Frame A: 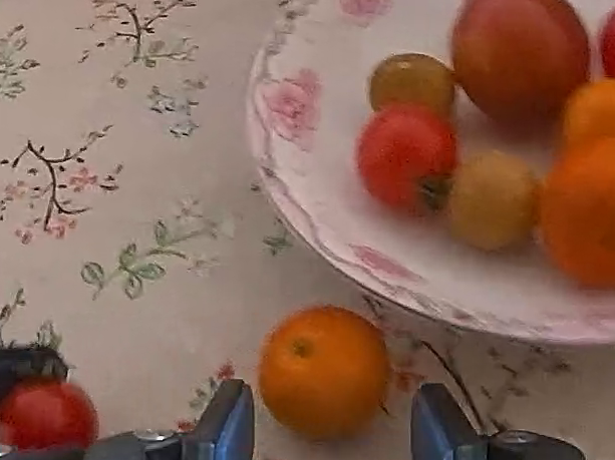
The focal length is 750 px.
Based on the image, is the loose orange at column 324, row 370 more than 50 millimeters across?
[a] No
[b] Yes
a
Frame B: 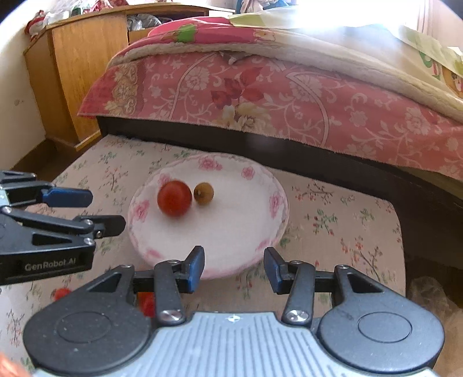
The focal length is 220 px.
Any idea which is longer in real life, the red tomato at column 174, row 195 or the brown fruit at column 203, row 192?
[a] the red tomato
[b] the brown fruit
a
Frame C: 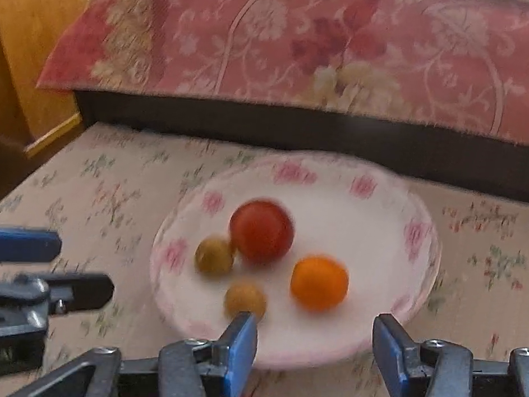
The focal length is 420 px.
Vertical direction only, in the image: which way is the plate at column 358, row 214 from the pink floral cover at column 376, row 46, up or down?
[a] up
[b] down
b
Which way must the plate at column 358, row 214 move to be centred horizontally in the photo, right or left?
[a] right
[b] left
b
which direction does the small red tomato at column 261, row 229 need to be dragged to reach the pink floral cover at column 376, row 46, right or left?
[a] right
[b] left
a
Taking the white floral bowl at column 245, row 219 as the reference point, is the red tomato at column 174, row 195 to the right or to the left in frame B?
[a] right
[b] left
b
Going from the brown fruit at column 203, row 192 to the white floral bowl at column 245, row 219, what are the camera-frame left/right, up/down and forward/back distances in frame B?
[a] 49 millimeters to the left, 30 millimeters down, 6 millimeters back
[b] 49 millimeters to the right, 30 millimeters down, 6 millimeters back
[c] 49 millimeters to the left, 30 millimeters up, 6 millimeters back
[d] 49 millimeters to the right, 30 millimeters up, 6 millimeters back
b
